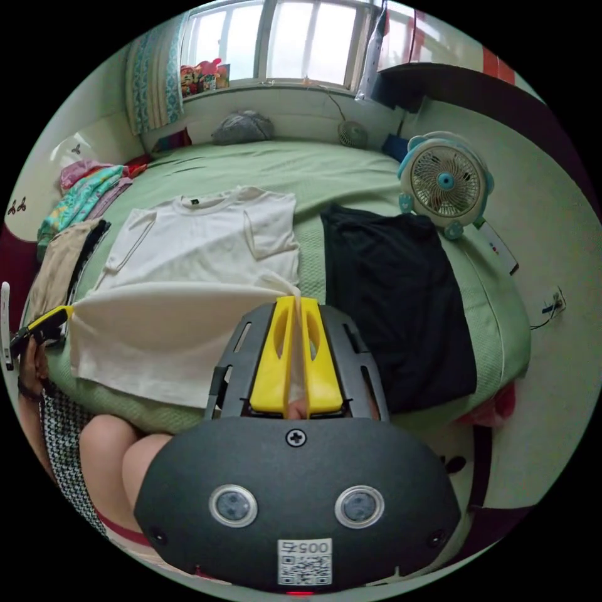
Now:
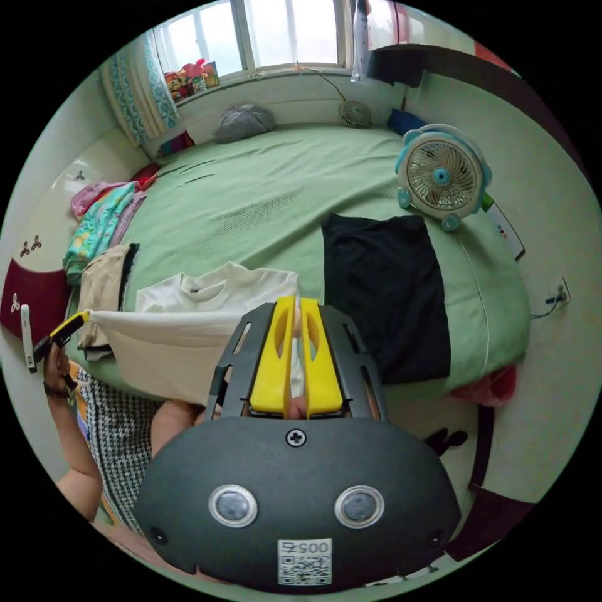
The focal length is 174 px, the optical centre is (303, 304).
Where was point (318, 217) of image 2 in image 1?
[317, 207]
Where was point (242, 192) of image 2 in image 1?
[232, 181]
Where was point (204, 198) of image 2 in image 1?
[190, 185]
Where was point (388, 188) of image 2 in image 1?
[388, 193]
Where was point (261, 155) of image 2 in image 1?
[257, 156]
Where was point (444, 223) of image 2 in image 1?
[447, 230]
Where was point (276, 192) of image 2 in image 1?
[270, 183]
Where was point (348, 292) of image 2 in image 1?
[359, 284]
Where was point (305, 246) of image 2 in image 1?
[302, 232]
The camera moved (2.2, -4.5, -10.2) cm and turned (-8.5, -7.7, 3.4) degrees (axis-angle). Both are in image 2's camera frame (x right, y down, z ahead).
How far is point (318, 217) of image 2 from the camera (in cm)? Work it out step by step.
In image 1: (317, 207)
Lens distortion: too large to triangulate
Estimated depth: about 39.5 cm
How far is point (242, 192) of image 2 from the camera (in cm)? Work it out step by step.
In image 1: (232, 181)
Lens distortion: too large to triangulate
Estimated depth: about 49.5 cm
